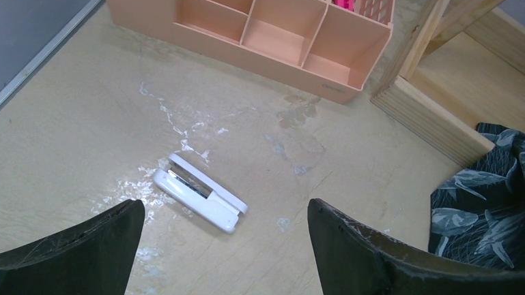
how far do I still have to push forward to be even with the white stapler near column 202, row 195 99 mm forward.
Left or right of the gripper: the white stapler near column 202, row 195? Going by the photo, left.
